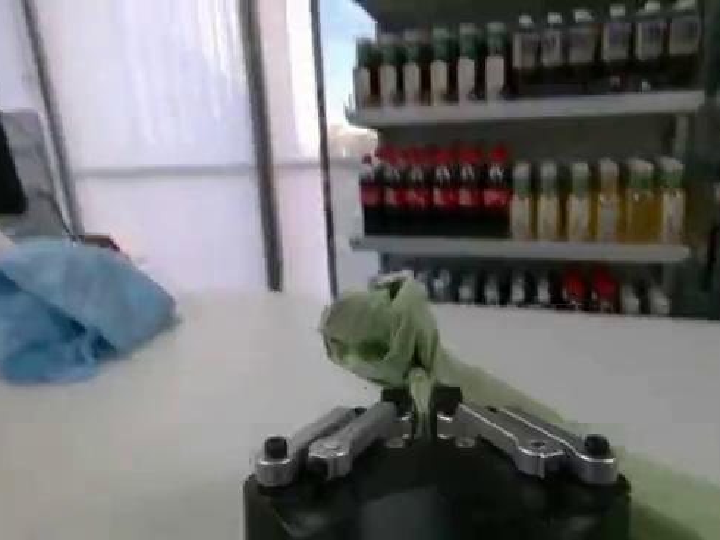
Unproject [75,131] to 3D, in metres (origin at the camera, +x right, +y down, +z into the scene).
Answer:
(-1.381, -0.675, 2.447)

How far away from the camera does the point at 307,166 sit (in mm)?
2104

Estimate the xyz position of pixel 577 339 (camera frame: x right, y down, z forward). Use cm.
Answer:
(23.9, 7.7, 51.6)

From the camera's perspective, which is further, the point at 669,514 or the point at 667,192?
the point at 667,192

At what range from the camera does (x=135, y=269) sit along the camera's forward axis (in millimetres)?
625

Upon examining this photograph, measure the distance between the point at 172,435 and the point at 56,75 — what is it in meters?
2.610

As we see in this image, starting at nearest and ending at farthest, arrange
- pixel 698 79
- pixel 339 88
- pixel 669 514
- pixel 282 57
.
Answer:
pixel 669 514, pixel 698 79, pixel 339 88, pixel 282 57

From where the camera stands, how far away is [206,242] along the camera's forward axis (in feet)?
7.745

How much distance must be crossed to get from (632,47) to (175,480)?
1.291 m

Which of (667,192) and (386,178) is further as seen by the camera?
(386,178)

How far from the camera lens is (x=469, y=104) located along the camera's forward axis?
48.78 inches

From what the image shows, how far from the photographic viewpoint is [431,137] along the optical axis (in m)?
1.580

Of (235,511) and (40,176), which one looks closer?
(235,511)

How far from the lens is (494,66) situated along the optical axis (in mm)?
1220

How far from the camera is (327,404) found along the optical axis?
428 mm

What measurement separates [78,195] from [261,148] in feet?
3.580

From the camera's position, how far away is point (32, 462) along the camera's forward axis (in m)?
0.374

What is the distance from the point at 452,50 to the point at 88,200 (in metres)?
2.059

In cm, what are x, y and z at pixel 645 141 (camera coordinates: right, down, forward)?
(83.2, -37.3, 135.2)

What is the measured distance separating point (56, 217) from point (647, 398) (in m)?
2.744

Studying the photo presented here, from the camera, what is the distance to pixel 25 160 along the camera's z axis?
7.916ft

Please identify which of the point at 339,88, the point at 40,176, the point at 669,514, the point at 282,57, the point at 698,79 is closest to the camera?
the point at 669,514

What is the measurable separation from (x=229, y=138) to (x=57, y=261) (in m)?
1.755
